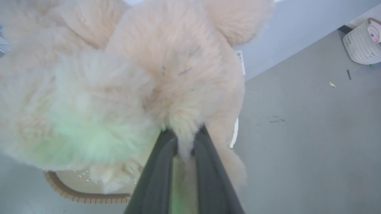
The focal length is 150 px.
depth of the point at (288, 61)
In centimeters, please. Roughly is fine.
64 cm
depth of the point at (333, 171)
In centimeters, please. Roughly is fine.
55 cm
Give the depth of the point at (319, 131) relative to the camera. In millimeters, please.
591 mm
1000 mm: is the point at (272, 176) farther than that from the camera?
No
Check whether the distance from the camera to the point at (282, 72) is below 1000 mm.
Yes
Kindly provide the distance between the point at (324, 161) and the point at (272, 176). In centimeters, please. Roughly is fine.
28 cm
